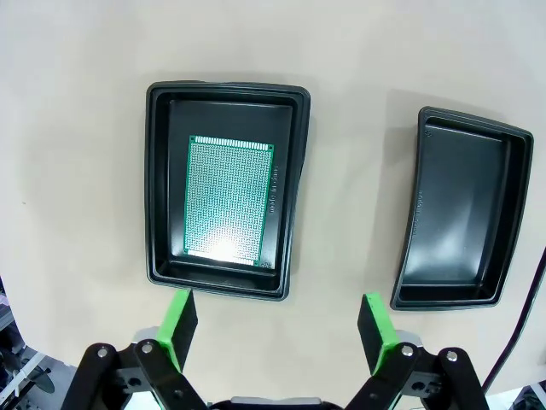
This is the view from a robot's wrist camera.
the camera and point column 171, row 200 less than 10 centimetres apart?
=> No
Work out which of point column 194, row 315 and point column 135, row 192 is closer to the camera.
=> Point column 194, row 315
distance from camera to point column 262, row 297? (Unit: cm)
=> 28.0 centimetres
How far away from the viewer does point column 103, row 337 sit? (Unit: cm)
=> 35.3 centimetres
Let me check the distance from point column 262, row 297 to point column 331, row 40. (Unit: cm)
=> 24.7 centimetres
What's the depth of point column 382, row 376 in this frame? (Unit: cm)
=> 7.8 centimetres
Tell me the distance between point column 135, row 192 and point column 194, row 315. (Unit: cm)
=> 20.3 centimetres
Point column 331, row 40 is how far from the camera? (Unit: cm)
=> 24.3 centimetres
